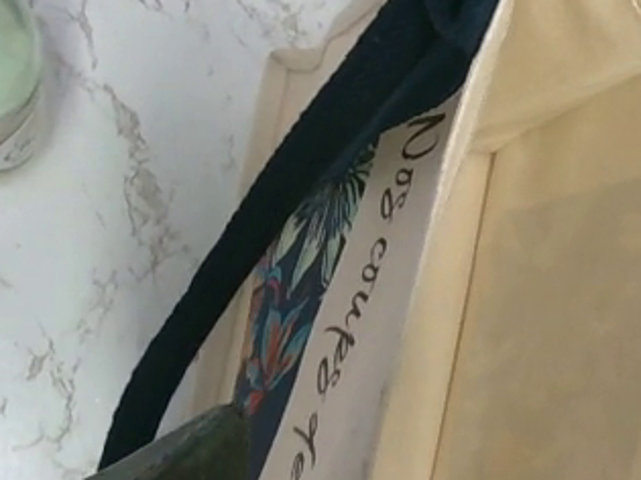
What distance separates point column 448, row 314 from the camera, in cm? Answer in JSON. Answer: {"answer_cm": 43.5}
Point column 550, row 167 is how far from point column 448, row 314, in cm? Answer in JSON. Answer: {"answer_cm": 9.9}
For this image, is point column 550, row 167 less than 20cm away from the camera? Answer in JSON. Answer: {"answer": false}
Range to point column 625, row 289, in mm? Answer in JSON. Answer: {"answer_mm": 320}
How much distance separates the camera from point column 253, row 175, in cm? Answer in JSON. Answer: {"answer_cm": 41.5}
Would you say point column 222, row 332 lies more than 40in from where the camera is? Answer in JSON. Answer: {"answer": false}
